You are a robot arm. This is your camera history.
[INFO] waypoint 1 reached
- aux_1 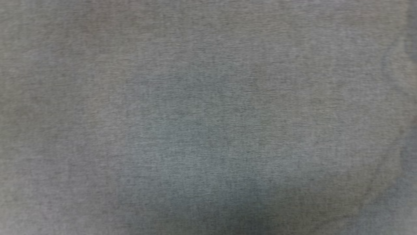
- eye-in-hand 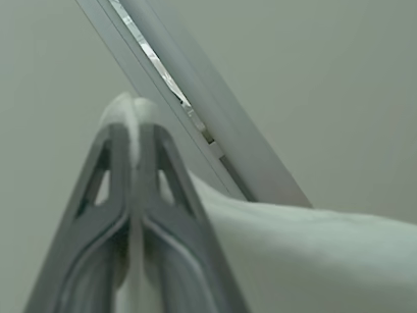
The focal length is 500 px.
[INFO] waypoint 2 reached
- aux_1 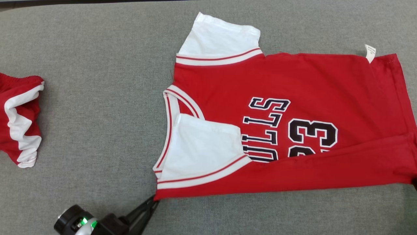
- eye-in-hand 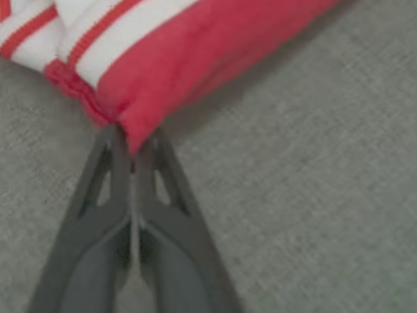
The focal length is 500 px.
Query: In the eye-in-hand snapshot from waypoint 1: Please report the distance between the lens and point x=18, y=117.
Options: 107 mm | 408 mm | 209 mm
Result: 408 mm
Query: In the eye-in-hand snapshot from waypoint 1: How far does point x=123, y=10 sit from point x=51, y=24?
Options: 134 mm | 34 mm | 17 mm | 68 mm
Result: 68 mm
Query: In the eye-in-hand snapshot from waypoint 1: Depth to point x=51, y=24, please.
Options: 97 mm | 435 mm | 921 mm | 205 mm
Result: 435 mm
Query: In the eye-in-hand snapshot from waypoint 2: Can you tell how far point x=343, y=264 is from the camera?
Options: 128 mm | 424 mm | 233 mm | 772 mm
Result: 128 mm
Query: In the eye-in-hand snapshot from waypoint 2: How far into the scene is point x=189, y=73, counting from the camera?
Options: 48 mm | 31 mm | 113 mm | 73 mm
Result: 113 mm
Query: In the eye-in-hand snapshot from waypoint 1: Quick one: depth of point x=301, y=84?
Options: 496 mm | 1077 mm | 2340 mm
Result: 496 mm
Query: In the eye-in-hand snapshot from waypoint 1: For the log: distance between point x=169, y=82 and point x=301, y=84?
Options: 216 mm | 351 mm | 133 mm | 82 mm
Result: 133 mm
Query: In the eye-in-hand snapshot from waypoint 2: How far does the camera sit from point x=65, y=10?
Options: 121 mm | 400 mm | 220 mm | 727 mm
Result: 121 mm
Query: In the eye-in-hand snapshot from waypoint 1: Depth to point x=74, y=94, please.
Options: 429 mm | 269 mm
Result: 429 mm
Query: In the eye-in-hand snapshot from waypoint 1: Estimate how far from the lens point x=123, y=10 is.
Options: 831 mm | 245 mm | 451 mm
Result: 451 mm
